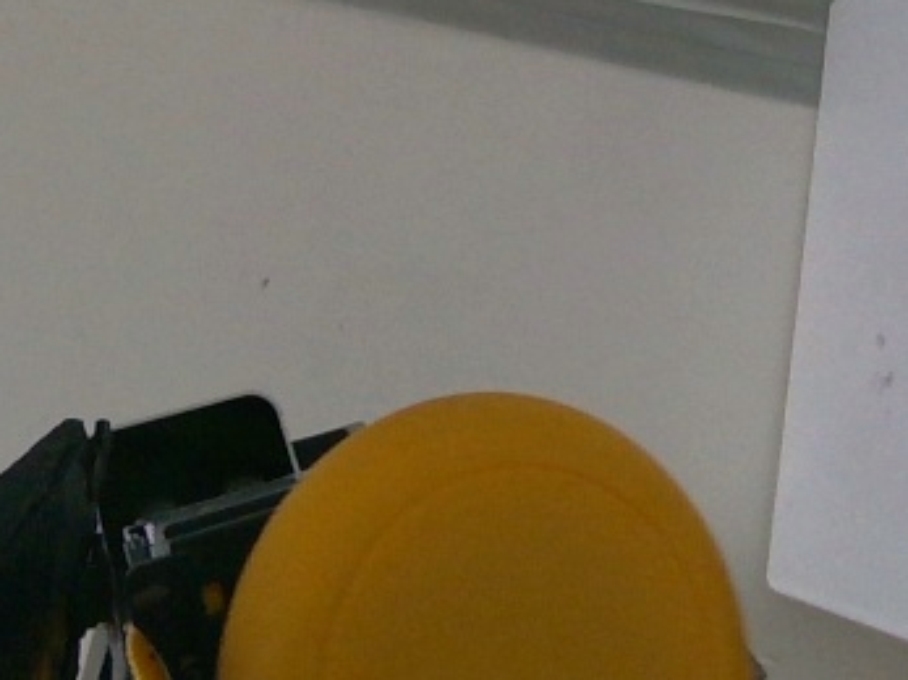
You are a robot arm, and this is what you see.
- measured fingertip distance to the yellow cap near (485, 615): 3.0 centimeters
